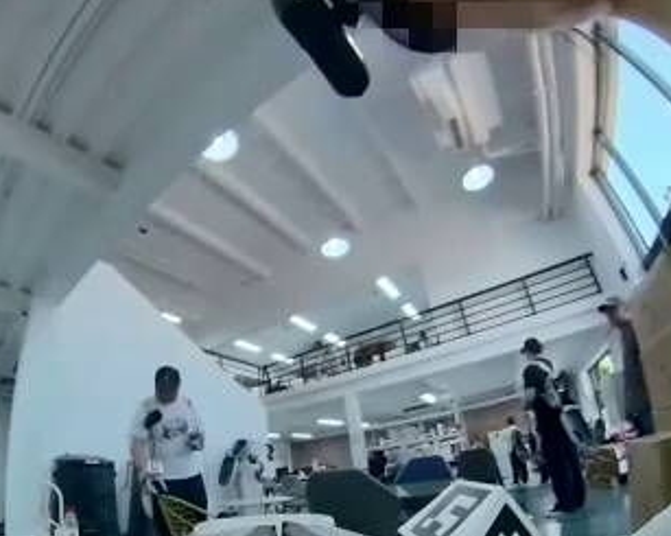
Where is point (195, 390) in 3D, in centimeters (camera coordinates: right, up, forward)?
(-199.0, -170.8, 419.7)

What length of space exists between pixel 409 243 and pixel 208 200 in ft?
14.552

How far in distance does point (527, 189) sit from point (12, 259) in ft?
27.203

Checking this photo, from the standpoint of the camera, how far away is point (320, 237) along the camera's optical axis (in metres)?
8.230

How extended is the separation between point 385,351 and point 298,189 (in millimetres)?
3995

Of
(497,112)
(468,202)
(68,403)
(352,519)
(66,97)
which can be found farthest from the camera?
(468,202)

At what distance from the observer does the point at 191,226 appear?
22.398 ft

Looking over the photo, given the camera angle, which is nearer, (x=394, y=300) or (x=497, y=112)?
(x=497, y=112)

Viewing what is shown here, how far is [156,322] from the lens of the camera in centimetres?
410.1

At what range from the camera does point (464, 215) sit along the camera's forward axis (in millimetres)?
7540

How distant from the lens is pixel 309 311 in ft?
27.381

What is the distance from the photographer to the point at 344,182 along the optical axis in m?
6.958

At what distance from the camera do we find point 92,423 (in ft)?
7.892

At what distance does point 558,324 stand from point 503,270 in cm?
151.0

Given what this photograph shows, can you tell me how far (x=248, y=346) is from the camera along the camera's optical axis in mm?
9128

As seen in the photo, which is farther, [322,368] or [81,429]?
[322,368]

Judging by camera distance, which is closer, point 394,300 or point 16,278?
point 16,278

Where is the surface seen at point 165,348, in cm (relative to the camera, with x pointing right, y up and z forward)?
(-231.5, -103.1, 401.1)

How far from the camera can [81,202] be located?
6.390ft

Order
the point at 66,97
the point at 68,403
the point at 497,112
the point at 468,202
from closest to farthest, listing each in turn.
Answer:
the point at 66,97, the point at 68,403, the point at 497,112, the point at 468,202

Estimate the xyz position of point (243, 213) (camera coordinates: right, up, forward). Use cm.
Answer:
(-192.2, 122.7, 707.9)

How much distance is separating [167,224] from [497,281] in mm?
6816

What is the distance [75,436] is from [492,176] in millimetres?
7647
